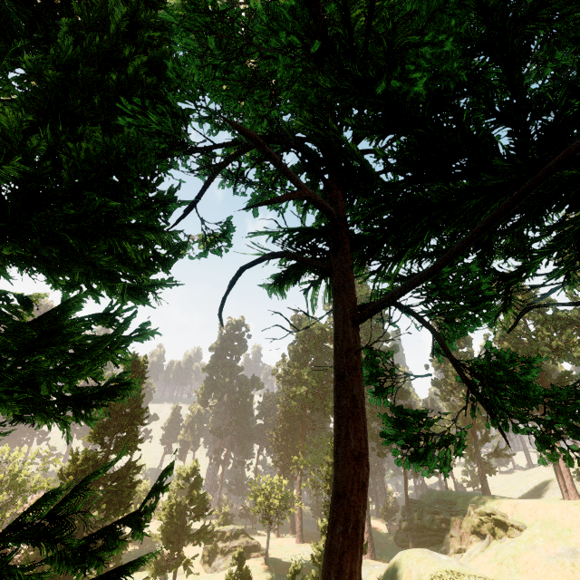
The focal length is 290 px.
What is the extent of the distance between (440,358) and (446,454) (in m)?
2.73

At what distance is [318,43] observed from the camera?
156 inches

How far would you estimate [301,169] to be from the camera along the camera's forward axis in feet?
28.2

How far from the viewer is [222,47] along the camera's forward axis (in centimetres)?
433

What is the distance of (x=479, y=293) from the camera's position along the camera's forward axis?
17.7 ft

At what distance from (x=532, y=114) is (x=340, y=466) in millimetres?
6397

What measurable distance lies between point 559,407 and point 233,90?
7.47m

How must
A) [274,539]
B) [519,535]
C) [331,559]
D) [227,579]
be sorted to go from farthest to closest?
[274,539], [519,535], [227,579], [331,559]

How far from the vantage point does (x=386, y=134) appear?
5.63 metres

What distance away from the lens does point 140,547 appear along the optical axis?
49.2 meters

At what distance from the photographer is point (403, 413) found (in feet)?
20.7

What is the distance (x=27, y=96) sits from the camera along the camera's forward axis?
6.22 m

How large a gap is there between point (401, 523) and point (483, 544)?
2073 centimetres

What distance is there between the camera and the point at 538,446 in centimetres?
504

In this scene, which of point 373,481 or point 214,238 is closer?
point 214,238

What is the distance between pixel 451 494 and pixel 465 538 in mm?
10424

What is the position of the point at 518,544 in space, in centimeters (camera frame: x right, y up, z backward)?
(2367, -2630, -3000)

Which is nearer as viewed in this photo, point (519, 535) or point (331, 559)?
point (331, 559)

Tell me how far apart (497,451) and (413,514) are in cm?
2285

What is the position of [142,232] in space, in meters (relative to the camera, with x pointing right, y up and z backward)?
(-2.12, 0.83, -4.17)

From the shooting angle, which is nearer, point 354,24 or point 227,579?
point 354,24

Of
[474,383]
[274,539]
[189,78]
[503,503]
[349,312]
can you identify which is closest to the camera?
[349,312]

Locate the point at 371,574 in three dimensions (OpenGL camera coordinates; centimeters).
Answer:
(979, -3429, -3500)
